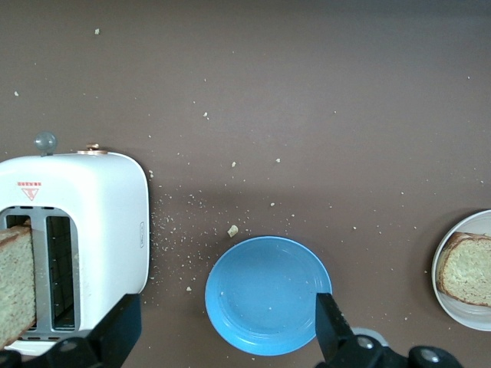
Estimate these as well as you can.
(1) If the gripper wants to line up with the bread slice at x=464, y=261, which way should it move laterally? Format: JSON
Solution: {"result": "right"}
(2) Which direction should the gripper move sideways to give the blue plate at x=263, y=285 a wide berth? Format: JSON
Solution: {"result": "left"}
(3) Are the robot's fingers to the left of the toaster? Format: JSON
Solution: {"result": false}
(4) to bring the toaster to the bread slice, closer to camera or farther from camera? Format: JSON
Solution: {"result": "farther"}
(5) If the robot picked up the toaster and carried it over to the bread slice, would it move up or down in the image? Format: JSON
Solution: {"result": "down"}
(6) Hey, if I nudge the gripper 60 centimeters forward, are the fingertips going to end up past the blue plate at x=263, y=285? Format: JSON
Solution: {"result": true}
